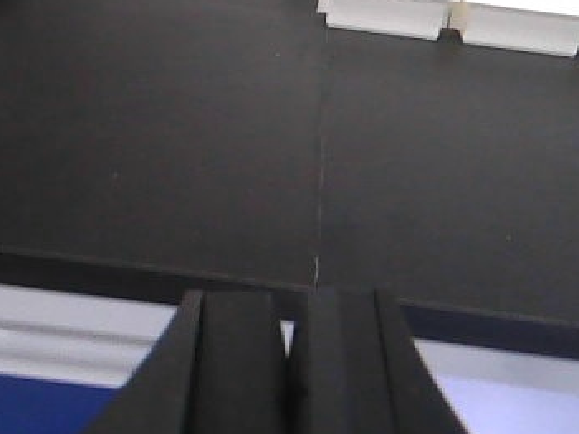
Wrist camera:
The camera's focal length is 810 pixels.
Guess how far the surface at (73, 237) is from the lens. In millimetres, please.
Answer: In this image, the depth of the surface at (73, 237) is roughly 483 millimetres.
How far into the scene is the surface at (321, 151), counting from the camera? In millimetres, please.
Answer: The estimated depth of the surface at (321, 151) from the camera is 620 millimetres.
Is the surface at (215, 24) nearer to the camera than the surface at (237, 270), or the other way round?
Answer: In the depth comparison of the surface at (237, 270) and the surface at (215, 24), the closer one is the surface at (237, 270).
Is the camera closer to the surface at (40, 342) than to the surface at (126, 5)?
Answer: yes
I need the actual distance from the surface at (126, 5) to the surface at (209, 77), not the on-screen one. In millimetres, please.
Answer: As the crow flies, the surface at (126, 5) to the surface at (209, 77) is 232 millimetres.
Less than 490 millimetres from the camera: is that where the surface at (209, 77) is?
Answer: no
How much distance lies between the surface at (321, 151) and the surface at (40, 342), point to point? In millimetres, please.
Answer: A string stretched from the surface at (321, 151) to the surface at (40, 342) would measure 241 millimetres.
If you measured straight from the surface at (73, 237) to the surface at (215, 24) with a ruler, what would you get? In millimetres, please.
Answer: As the crow flies, the surface at (73, 237) to the surface at (215, 24) is 457 millimetres.
